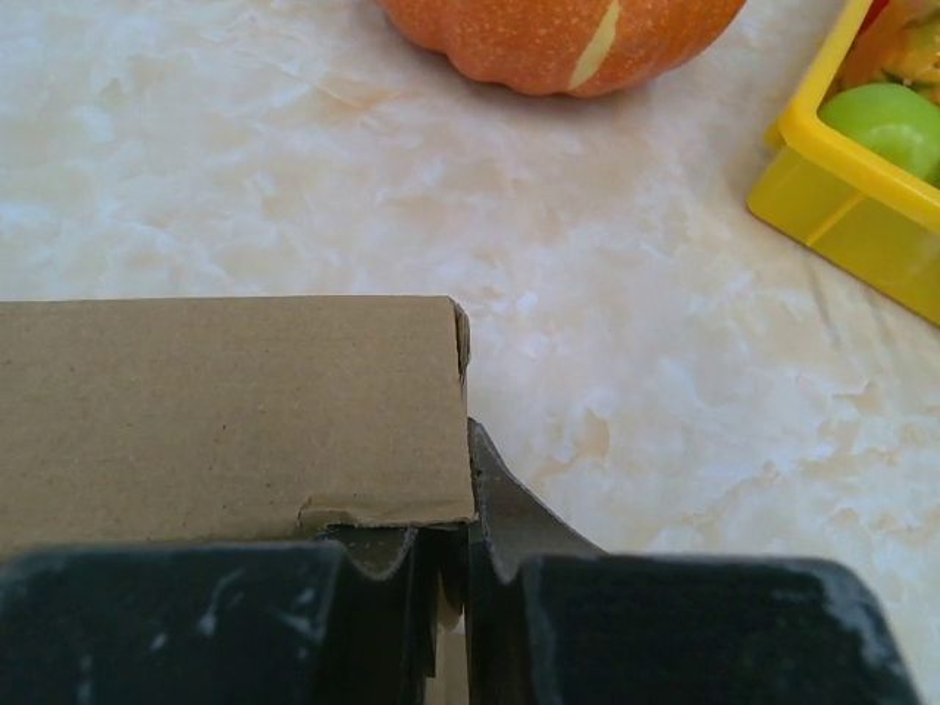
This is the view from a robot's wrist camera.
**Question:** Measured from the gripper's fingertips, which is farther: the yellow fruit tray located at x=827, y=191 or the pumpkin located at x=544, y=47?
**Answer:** yellow fruit tray

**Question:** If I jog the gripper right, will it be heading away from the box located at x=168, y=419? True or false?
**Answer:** True.

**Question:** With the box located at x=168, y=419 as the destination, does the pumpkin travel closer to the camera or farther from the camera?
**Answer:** closer

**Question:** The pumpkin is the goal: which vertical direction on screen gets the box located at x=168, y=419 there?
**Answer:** up

